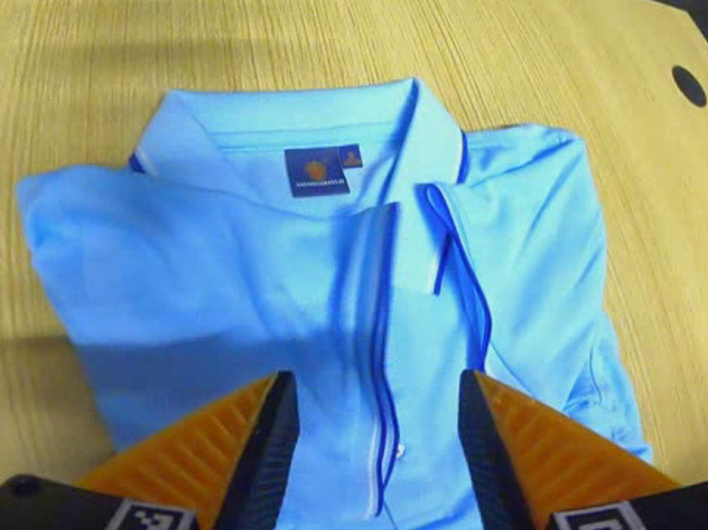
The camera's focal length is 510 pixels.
The depth of the light blue polo shirt at pixel x=321, y=271 is 22 cm.
The distance from the camera to point x=63, y=247 is 18 cm.
distance from point x=414, y=383 to point x=676, y=460 is roughly 21 cm
